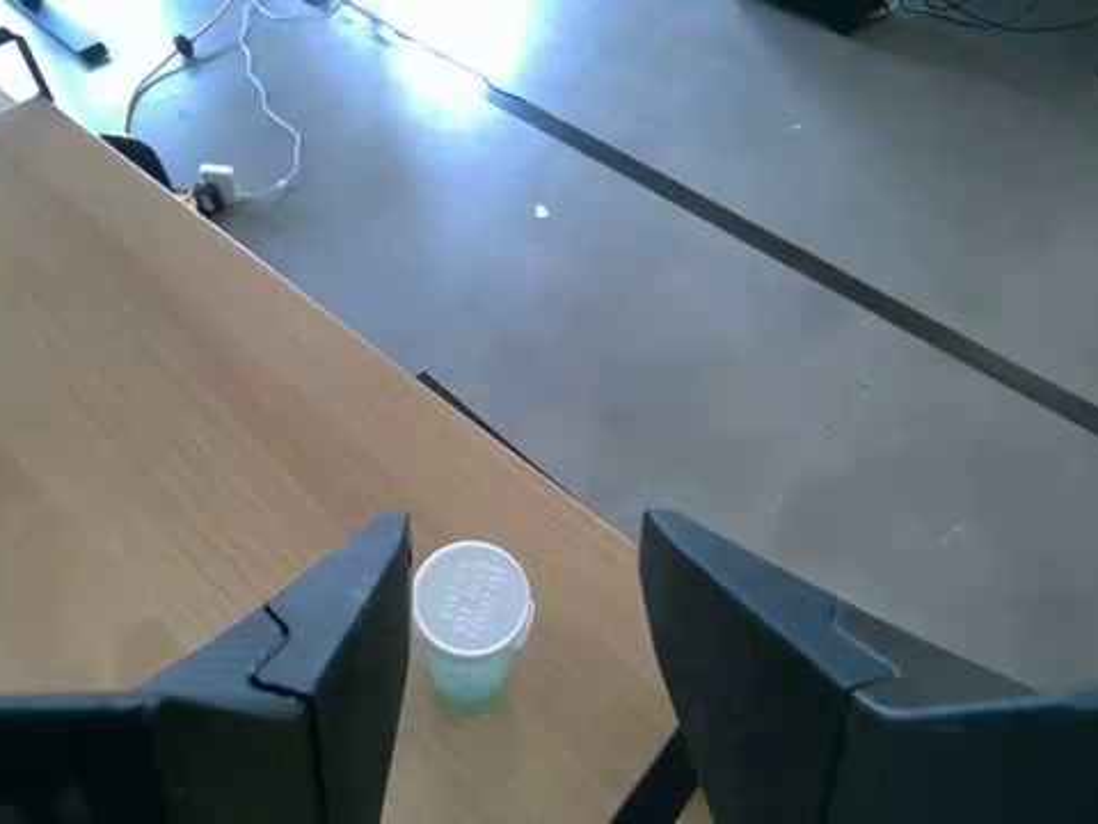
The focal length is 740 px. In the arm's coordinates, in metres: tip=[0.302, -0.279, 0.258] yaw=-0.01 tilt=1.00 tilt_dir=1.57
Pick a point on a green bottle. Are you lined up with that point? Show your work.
Green bottle: pixel (470, 619)
Going straight down, the gripper lands at: (506, 733)
Error right in the picture: about -0.010 m
Error up in the picture: about 0.008 m
Picture right, in the arm's axes = (cos(yaw), sin(yaw)) = (cos(-0.01), sin(-0.01)) = (1.000, -0.010)
Picture up, in the arm's axes = (-sin(yaw), cos(yaw)) = (0.010, 1.000)
Move = error right * picture right + error up * picture up = -0.010 * (1.000, -0.010) + 0.008 * (0.010, 1.000) = (-0.010, 0.008) m
Target = tip + move = (0.302, -0.279) + (-0.010, 0.008) = (0.292, -0.271) m
Distance to move = sqrt((-0.010)^2 + 0.008^2) = 0.013 m
Lined up (within 0.02 m)? 0.013 < 0.02, so yes
